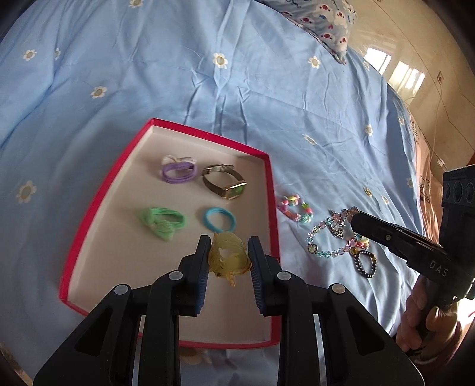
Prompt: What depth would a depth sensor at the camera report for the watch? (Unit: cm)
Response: 24.2

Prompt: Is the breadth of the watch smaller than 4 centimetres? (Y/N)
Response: N

